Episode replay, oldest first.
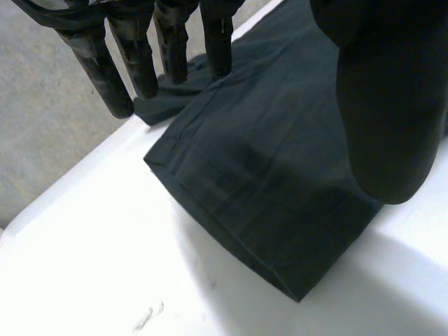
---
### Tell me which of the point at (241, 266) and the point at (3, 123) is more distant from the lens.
point at (3, 123)

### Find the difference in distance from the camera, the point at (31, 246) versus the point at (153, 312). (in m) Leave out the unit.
0.218

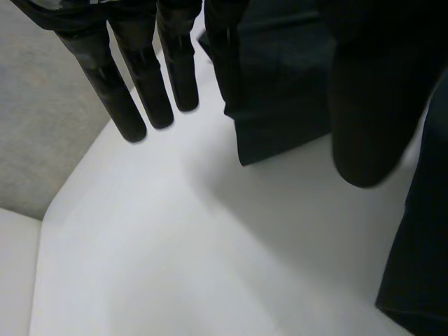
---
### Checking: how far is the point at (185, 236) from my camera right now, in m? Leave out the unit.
0.224

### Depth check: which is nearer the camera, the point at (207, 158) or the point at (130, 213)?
point at (207, 158)

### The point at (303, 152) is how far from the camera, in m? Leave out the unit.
0.189

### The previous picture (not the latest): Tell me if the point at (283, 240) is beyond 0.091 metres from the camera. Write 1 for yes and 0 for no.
1

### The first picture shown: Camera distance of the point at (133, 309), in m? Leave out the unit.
0.194

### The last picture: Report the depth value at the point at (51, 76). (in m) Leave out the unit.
0.498

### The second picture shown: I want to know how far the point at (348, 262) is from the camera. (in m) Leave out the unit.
0.135

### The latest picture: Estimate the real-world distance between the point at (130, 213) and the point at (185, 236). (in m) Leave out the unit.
0.110

